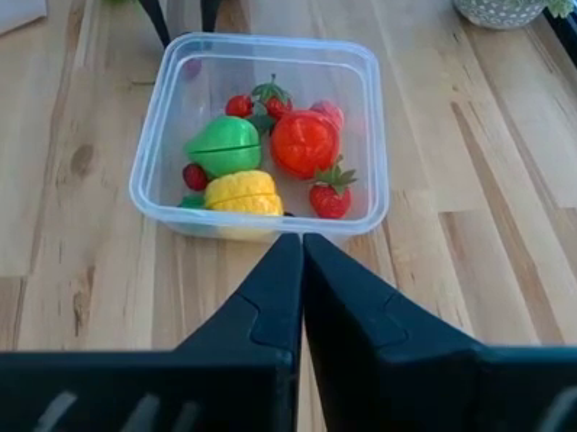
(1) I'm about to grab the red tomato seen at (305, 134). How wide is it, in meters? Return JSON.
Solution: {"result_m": 0.053}
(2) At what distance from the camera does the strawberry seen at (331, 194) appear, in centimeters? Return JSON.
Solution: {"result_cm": 35.7}
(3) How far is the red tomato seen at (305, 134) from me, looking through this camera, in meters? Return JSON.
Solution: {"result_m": 0.362}
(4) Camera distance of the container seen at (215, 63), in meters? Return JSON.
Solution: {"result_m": 0.396}
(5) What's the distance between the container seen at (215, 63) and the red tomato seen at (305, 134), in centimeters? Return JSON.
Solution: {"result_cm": 10.1}
